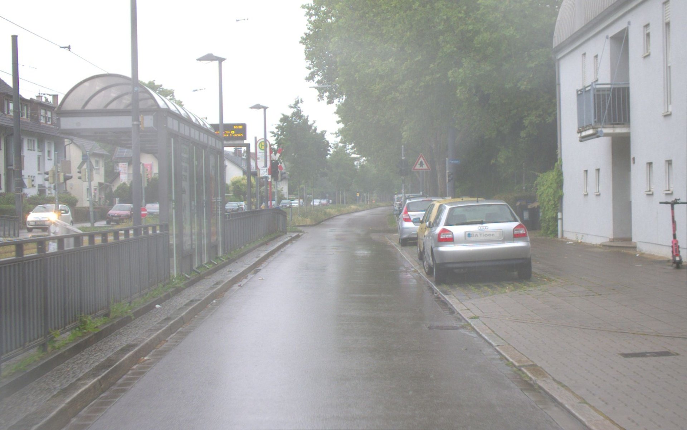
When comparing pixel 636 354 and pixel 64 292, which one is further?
pixel 636 354

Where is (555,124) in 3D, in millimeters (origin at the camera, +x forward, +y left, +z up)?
(47347, -8259, 3300)

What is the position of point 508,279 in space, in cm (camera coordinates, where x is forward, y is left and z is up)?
(2225, -303, -123)

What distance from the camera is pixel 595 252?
2809 centimetres

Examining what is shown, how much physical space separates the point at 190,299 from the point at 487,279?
23.1 ft

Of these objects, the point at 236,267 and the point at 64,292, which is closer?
the point at 64,292

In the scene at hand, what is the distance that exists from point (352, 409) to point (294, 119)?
64.6 m

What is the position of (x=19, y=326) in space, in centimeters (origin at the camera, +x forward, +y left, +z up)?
(909, 238, -85)

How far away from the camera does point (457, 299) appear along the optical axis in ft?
61.8

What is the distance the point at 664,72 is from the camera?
25.8m

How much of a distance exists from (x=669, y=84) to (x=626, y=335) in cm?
1305

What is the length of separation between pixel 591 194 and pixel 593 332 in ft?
70.1

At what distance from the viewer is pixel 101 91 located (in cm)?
2077

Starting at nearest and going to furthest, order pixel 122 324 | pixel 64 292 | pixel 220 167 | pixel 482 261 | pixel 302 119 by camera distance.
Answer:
pixel 64 292, pixel 122 324, pixel 482 261, pixel 220 167, pixel 302 119

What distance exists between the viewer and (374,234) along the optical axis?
50.9 metres

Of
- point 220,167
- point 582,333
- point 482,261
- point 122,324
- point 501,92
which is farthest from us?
point 501,92

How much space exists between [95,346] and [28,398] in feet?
8.75

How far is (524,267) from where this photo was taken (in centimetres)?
2111

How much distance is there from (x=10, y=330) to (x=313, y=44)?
64298mm

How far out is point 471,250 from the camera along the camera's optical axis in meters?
20.8

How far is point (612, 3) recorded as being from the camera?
99.5 feet

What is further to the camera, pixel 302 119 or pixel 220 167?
pixel 302 119

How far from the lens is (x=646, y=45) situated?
27449 mm
